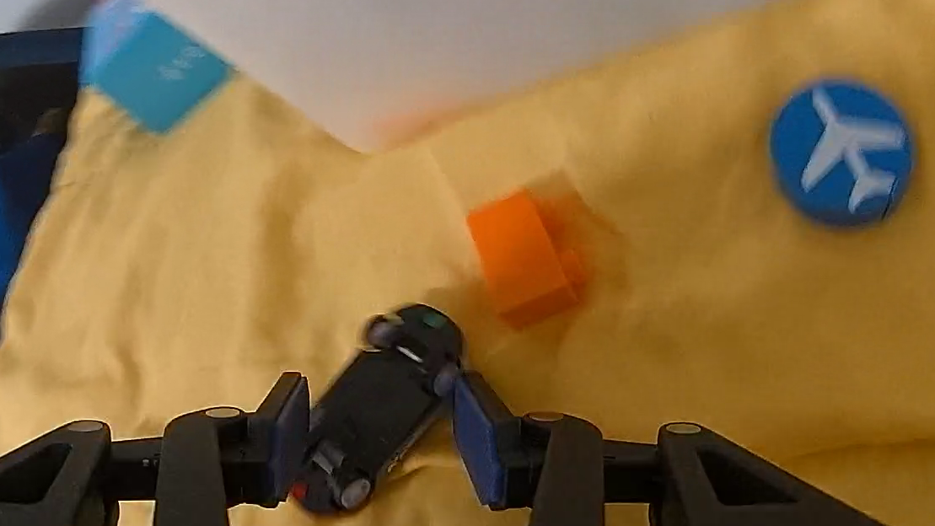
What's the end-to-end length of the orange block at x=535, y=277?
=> Roughly 3 cm.
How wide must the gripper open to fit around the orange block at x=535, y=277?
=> Roughly 2 cm.
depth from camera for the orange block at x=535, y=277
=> Roughly 15 cm.
